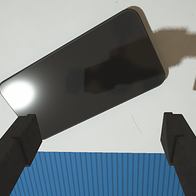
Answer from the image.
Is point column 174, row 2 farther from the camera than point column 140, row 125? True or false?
False.
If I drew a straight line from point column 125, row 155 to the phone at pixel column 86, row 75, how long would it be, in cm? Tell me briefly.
They're about 84.4 centimeters apart.
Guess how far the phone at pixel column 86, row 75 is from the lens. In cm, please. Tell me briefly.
Close to 18.0 centimeters.
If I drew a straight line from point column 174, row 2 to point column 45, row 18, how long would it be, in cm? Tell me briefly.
About 11.6 centimeters apart.
